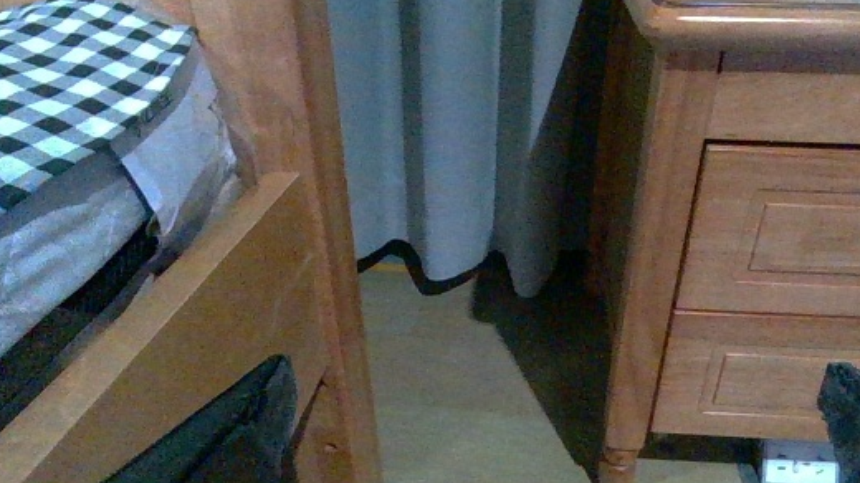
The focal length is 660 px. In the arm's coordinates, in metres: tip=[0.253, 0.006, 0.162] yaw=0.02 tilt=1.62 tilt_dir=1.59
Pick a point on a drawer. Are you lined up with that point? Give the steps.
Drawer: at (824, 232)
Where the gripper would land if lowered vertically: below the picture
Gap right in the picture ≈ 0.233 m
Gap up in the picture ≈ 0.341 m
Picture right, in the arm's axes = (cos(yaw), sin(yaw)) = (cos(0.02), sin(0.02)) = (1.000, 0.020)
Picture up, in the arm's axes = (-sin(yaw), cos(yaw)) = (-0.020, 1.000)
Move = gap right × picture right + gap up × picture up = 0.233 × (1.000, 0.020) + 0.341 × (-0.020, 1.000) = (0.226, 0.346) m
Goal = tip + move = (0.253, 0.006) + (0.226, 0.346) = (0.479, 0.352) m
Length of the move = √(0.226² + 0.346²) = 0.413 m
Lined up (within 0.02 m)? 0.413 ≥ 0.02, so no
